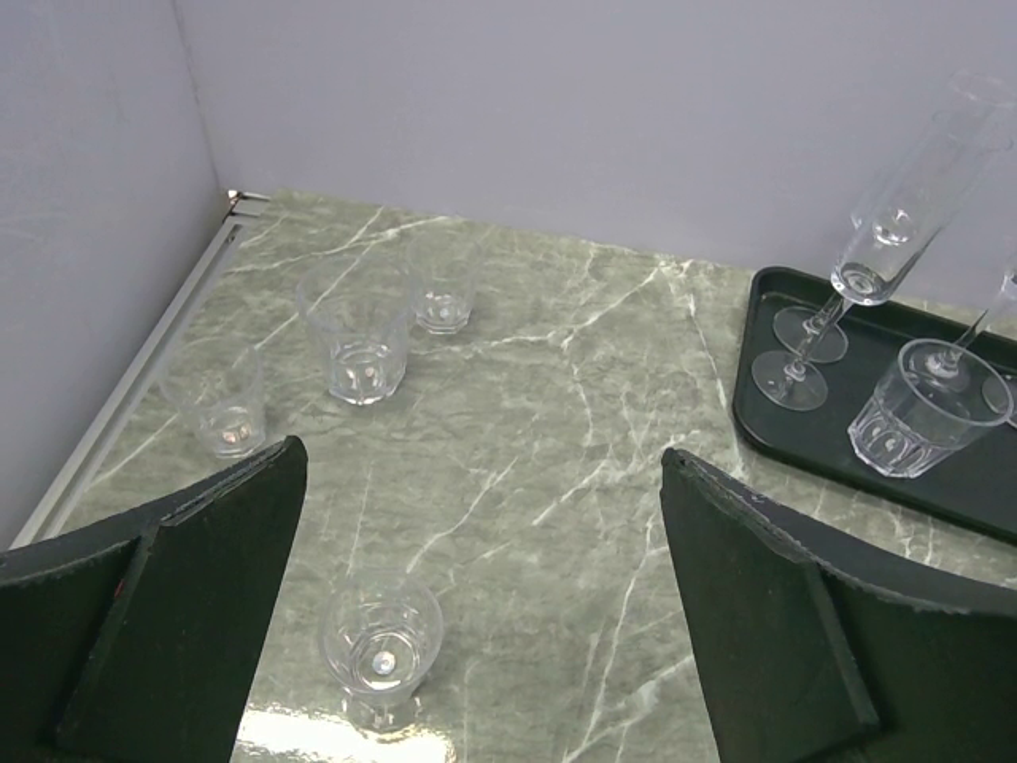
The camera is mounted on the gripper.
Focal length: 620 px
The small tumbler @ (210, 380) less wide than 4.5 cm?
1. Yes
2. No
2
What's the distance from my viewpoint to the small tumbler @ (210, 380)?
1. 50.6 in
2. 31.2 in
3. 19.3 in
3
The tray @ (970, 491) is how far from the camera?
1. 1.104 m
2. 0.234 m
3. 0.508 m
3
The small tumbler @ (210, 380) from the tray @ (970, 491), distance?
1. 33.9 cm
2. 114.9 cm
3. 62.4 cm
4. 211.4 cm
3
